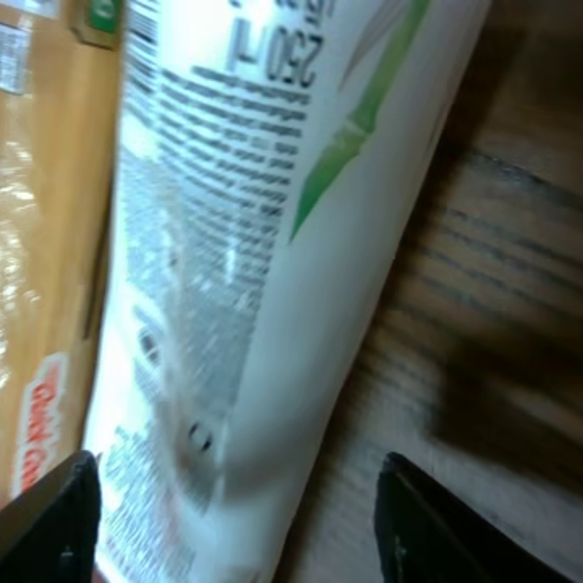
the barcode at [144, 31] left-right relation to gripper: left
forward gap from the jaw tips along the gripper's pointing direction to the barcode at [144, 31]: 0.8 cm
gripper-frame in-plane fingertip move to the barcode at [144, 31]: 1.2 cm to the left, 7.3 cm up
